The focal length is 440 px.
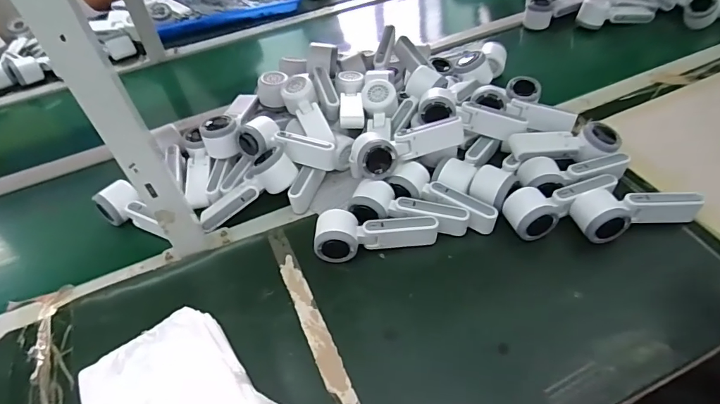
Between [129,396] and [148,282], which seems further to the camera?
[148,282]

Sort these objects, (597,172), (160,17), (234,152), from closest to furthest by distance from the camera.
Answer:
(597,172) → (234,152) → (160,17)

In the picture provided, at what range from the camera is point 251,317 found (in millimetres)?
560

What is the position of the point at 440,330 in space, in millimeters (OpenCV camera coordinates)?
(99, 157, 536)

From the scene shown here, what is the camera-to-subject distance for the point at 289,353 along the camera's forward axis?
527mm

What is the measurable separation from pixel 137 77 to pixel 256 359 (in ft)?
3.047

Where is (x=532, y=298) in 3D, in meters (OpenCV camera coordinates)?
(0.222, 0.123, 0.562)

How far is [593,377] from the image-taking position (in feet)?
1.580

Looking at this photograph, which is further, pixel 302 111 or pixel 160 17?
pixel 160 17

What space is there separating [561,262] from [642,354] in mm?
141

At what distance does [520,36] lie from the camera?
41.40 inches

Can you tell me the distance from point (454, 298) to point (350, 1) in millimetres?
1056

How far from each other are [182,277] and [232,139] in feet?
0.765

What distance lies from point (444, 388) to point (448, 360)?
0.034m

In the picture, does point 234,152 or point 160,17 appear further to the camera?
point 160,17

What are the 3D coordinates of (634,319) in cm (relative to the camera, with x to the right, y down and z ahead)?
(32.4, 13.9, 51.6)

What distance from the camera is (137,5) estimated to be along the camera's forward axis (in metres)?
1.013

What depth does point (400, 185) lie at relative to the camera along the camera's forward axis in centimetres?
63.8

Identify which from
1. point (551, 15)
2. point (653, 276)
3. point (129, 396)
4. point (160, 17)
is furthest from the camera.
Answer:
point (160, 17)

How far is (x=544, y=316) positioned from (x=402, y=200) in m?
0.233

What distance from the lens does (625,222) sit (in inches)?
22.33

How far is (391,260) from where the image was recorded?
0.603 metres

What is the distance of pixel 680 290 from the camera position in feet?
1.742
